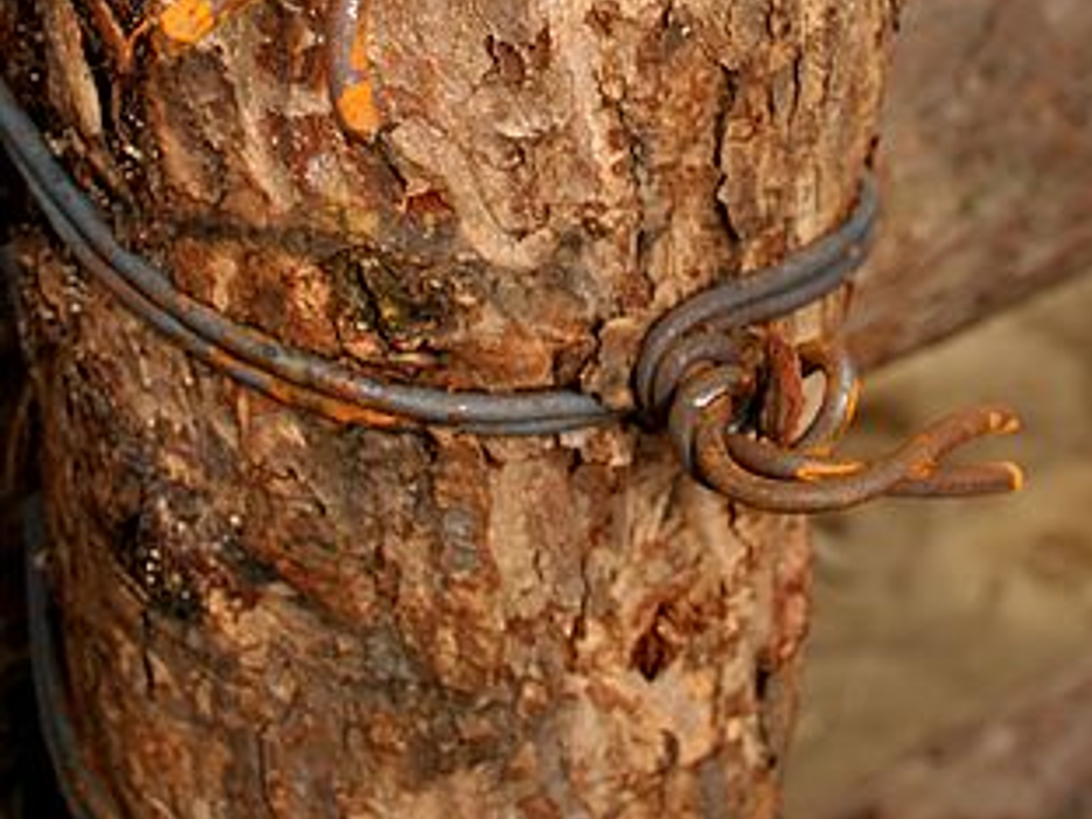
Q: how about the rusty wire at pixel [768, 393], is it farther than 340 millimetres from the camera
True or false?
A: True.
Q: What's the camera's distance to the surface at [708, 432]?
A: 623 millimetres.
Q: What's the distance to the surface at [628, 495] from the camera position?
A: 641 millimetres.
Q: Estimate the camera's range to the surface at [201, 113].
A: 607 millimetres.
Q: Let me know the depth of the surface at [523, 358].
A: 624 millimetres.
